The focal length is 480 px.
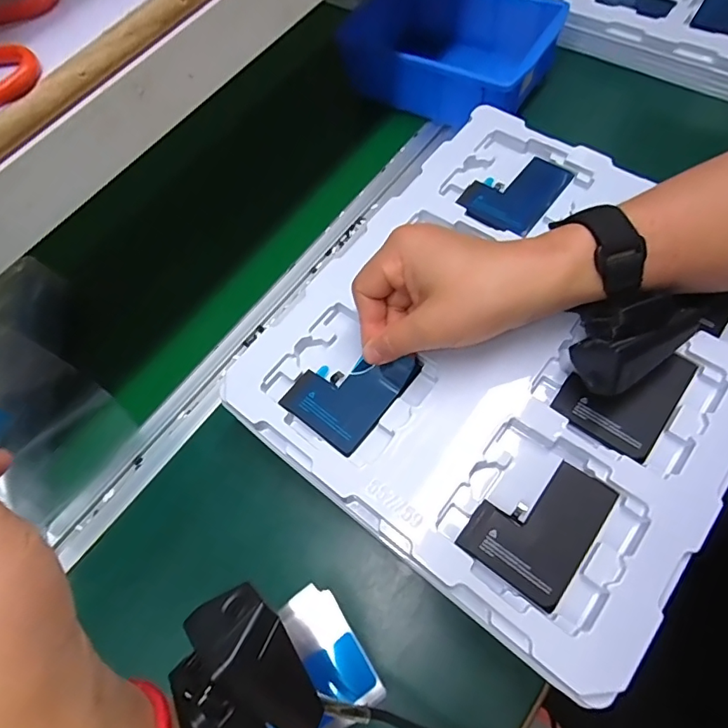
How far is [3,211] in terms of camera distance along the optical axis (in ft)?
0.773

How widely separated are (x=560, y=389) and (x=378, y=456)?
0.122 metres

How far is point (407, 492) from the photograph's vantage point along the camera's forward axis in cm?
27.9

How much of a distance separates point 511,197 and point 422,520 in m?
0.250

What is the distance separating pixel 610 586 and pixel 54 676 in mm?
244

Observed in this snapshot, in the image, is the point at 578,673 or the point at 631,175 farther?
the point at 631,175

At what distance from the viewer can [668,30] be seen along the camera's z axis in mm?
471

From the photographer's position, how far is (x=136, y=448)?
1.304 feet

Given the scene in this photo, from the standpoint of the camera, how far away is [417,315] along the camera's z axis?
27.0 cm

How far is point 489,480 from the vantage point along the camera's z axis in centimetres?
28.8

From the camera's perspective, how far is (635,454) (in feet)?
0.920

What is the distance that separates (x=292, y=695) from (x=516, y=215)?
0.328 m

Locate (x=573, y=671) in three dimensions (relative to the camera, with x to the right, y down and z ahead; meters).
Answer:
(0.102, 0.149, 0.233)

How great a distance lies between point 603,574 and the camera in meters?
0.255

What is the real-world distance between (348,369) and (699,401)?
21.6 centimetres

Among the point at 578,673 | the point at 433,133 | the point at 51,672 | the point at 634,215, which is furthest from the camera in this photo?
the point at 433,133

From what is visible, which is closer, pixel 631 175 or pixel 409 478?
pixel 409 478

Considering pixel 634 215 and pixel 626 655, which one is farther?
pixel 634 215

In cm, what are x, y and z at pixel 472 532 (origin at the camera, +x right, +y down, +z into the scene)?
(6.1, 9.5, 27.3)

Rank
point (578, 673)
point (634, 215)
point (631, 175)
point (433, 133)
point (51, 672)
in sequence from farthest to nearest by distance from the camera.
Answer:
point (433, 133)
point (631, 175)
point (634, 215)
point (578, 673)
point (51, 672)

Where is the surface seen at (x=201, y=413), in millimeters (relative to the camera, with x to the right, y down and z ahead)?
(-134, 41, 399)

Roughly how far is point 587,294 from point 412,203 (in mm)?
158

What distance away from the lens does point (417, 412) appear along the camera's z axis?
299 millimetres
